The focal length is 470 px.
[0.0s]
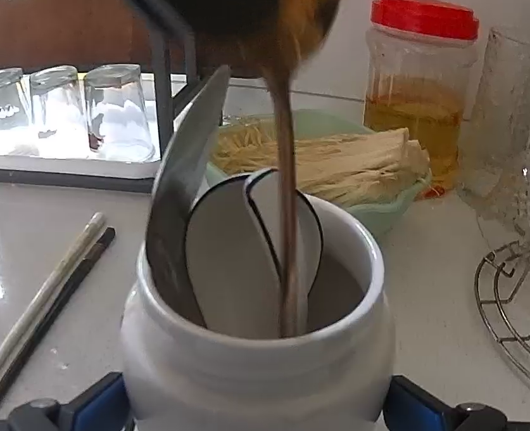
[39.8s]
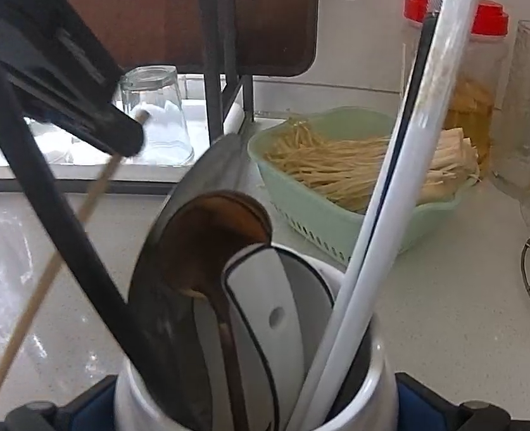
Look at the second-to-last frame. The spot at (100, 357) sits 0.24 metres from the camera.
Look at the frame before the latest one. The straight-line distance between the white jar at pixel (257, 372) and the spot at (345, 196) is 0.20 metres.
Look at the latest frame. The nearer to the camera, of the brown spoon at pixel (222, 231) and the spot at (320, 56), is the brown spoon at pixel (222, 231).
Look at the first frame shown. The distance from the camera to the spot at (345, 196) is 0.28 metres.
